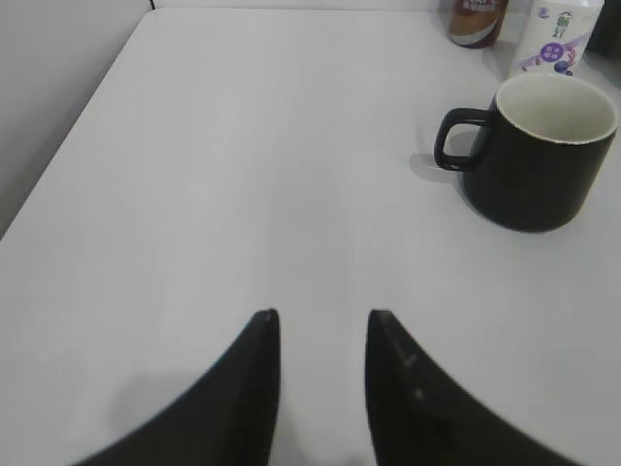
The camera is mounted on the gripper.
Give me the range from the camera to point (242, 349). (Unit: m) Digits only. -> 0.095
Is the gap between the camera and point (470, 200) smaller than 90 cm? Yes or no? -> Yes.
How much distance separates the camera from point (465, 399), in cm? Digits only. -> 7.9
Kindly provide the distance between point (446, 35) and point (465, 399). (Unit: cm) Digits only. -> 55.2
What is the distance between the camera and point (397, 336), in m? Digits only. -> 0.101
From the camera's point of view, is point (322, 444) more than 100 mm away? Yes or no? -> Yes.
